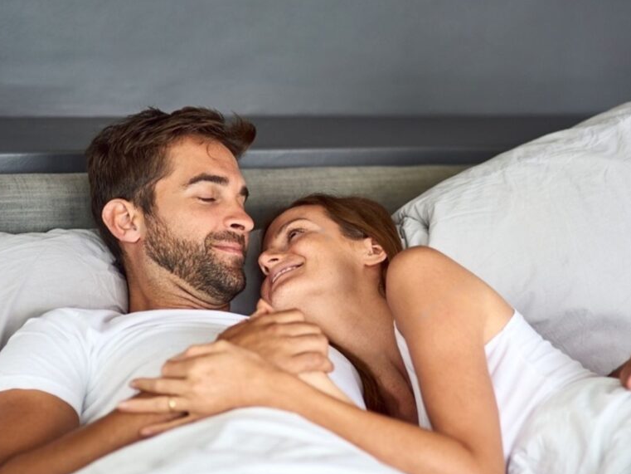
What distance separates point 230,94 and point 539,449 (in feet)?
4.94

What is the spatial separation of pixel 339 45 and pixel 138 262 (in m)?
1.09

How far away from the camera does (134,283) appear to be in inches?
78.7

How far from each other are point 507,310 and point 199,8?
1.40 meters

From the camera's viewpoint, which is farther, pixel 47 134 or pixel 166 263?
pixel 47 134

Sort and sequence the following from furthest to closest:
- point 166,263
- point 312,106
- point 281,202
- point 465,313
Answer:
1. point 312,106
2. point 281,202
3. point 166,263
4. point 465,313

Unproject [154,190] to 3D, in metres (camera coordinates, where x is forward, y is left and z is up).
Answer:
(1.97, 0.33, 0.10)

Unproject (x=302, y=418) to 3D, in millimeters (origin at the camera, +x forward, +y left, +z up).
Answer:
(1377, 19, -262)

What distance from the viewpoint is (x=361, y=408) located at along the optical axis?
1.46m

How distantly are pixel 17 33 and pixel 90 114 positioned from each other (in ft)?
0.88

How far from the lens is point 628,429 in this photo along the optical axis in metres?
1.40

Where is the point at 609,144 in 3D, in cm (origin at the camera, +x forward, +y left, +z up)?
(211, -65, 20)

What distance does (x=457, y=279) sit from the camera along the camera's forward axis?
153cm

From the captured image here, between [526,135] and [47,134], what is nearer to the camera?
[47,134]

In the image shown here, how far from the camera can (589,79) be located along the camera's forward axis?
308cm

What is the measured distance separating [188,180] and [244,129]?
0.73 feet

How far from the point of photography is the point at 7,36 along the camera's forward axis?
2.39 metres

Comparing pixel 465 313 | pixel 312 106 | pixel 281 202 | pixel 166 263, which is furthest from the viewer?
pixel 312 106

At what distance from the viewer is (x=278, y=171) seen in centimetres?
232

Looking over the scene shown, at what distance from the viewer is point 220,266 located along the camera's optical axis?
1.90 meters

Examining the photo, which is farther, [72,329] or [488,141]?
[488,141]

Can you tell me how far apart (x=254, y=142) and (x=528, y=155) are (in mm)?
717

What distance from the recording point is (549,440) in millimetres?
1458
